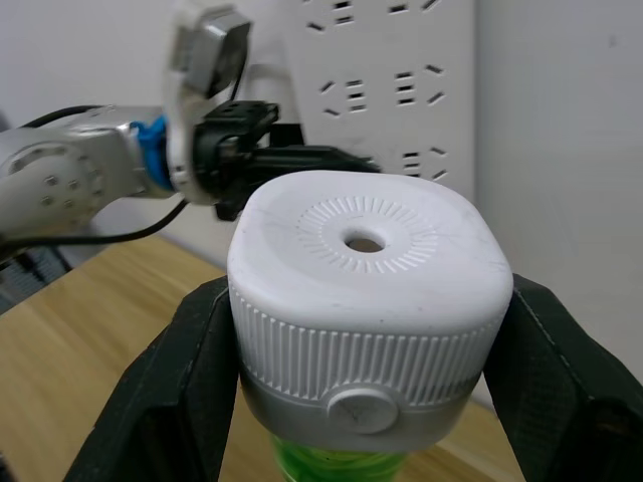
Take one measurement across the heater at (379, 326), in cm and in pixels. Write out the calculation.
Real size ~ 5.0 cm
Opposite edges: (234, 326), (500, 326)
Size in pixels = 500 - 234 = 266 px
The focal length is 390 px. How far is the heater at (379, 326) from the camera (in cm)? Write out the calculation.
Depth = focal length * real size / size in pixels = 390 * 5.0 / 266 = 7.3 cm
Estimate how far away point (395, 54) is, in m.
0.193
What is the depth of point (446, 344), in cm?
6.5
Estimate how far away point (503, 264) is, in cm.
7.5
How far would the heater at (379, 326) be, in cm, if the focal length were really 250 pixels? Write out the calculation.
Depth = focal length * real size / size in pixels = 250 * 5.0 / 266 = 4.7 cm
